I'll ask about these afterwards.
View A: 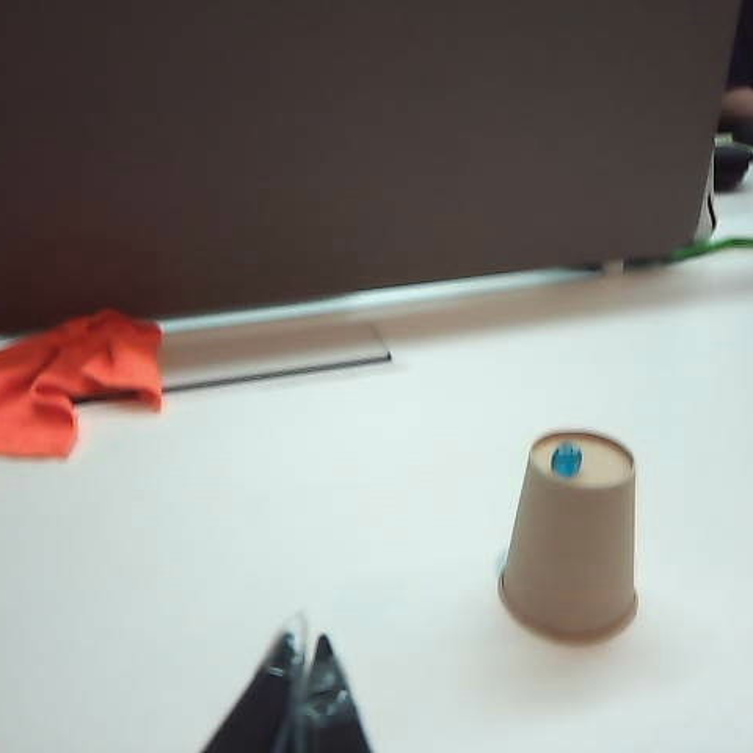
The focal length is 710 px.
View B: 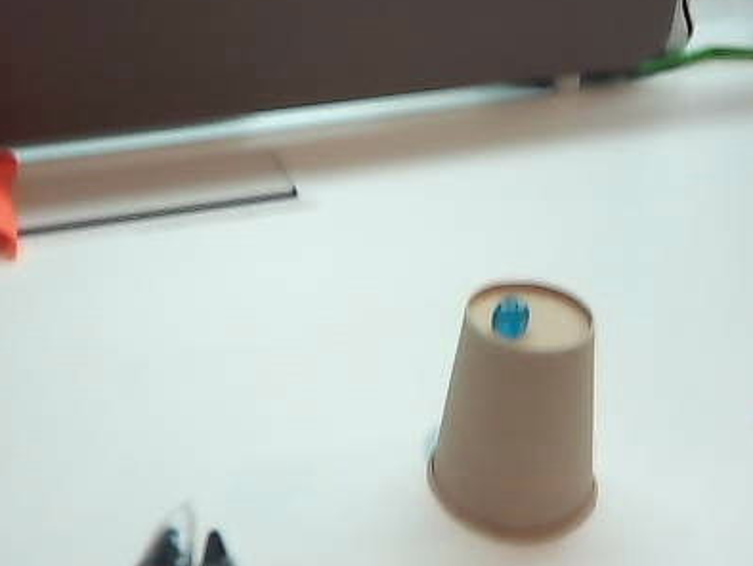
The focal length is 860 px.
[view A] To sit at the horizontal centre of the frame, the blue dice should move left.
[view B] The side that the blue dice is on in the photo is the right.
